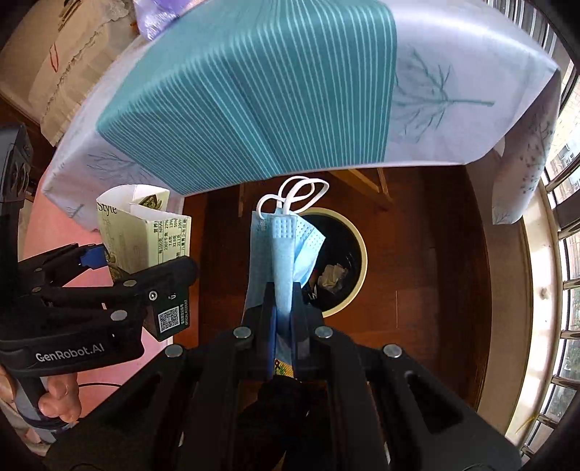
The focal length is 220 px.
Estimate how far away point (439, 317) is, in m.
0.529
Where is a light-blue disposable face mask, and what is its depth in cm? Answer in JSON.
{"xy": [285, 242], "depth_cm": 9.9}
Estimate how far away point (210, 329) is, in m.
0.696
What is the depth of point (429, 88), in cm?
9.8
